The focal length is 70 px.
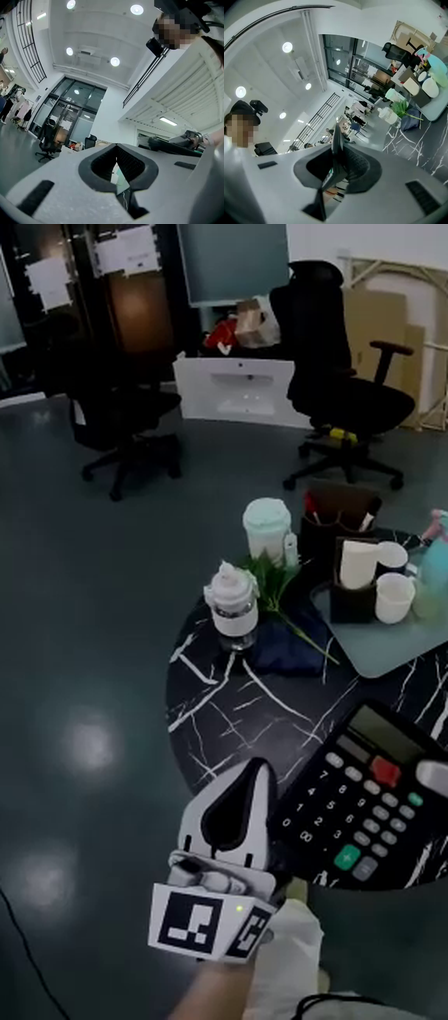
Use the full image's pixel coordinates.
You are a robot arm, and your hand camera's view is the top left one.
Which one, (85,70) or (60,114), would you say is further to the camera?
(85,70)

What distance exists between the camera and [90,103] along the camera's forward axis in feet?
12.47

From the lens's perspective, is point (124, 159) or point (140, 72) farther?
point (140, 72)

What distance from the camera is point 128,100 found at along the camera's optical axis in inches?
124.14

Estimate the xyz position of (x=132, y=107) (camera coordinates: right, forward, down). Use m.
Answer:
(0.741, 2.283, -0.165)

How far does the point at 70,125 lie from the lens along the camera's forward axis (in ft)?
10.11

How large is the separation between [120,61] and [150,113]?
10.606 ft

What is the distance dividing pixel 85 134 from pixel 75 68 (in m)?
4.15

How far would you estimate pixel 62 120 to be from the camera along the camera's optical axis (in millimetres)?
3056

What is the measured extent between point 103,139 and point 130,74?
3.97m

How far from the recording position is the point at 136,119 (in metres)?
3.46

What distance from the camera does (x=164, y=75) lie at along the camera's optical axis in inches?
41.20

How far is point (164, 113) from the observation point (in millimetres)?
2304

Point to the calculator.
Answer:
(172, 147)

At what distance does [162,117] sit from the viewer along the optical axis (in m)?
2.12

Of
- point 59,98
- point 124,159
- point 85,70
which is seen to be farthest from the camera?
point 85,70

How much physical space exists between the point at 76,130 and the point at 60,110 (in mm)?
1460

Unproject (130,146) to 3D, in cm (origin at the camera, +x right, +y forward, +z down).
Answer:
(2.7, 9.1, 5.3)
